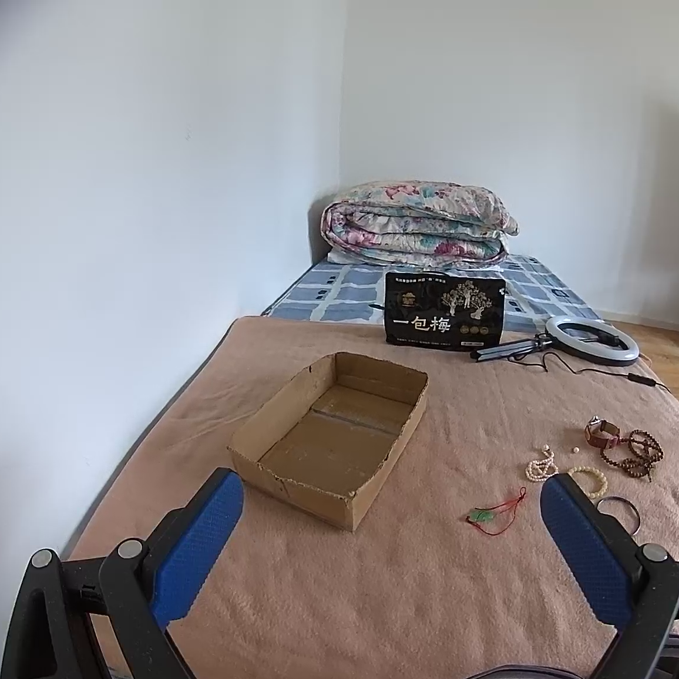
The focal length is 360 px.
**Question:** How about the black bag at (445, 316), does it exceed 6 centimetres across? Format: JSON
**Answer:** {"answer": true}

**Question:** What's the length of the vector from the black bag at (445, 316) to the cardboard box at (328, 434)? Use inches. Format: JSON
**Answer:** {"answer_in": 13.6}

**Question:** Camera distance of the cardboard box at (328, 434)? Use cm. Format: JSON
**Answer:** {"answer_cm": 49.0}

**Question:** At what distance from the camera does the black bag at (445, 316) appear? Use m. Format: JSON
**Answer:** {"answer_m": 0.701}

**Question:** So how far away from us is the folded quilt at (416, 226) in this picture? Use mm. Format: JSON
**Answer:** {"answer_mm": 1286}

